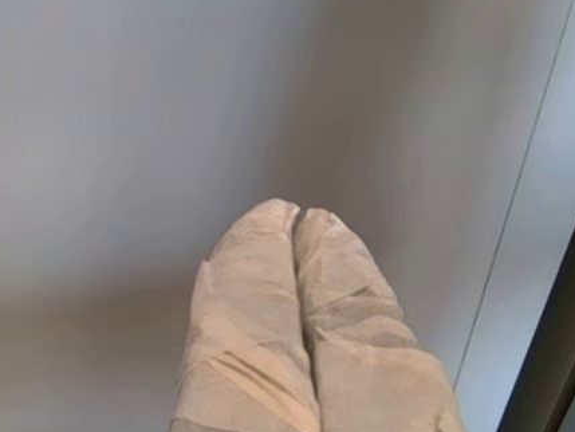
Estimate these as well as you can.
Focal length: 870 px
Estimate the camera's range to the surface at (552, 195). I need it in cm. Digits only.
68.8
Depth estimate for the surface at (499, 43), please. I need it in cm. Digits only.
57.0
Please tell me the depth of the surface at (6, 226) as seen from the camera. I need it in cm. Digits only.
52.8
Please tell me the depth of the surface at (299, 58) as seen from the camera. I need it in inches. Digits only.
20.6
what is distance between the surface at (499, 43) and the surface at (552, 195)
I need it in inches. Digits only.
6.5
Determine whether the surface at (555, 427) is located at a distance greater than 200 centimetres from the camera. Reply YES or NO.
NO
